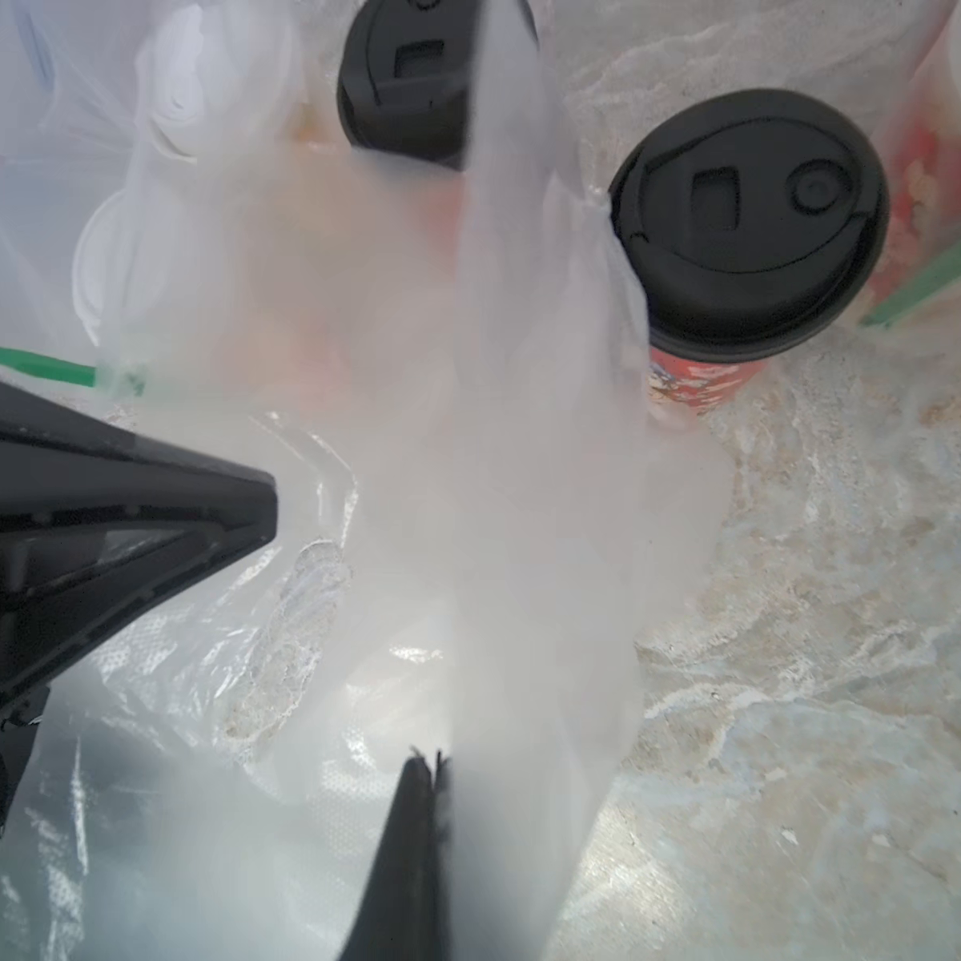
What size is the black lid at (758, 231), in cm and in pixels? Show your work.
Physical size ≈ 8.2 cm
Opposite edges: (715, 98), (795, 344)
Size in pixels = √((795 − 715)² + (344 − 98)²) = 259 px
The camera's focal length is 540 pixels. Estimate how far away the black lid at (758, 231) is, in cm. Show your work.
Distance from the camera = focal length × physical size / size in pixels = 540 × 8.2 / 259 = 17.1 cm
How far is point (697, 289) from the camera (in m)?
0.175
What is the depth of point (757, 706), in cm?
31.0
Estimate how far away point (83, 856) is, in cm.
41.0
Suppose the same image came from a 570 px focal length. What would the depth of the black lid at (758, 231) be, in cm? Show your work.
Distance from the camera = focal length × physical size / size in pixels = 570 × 8.2 / 259 = 18.0 cm
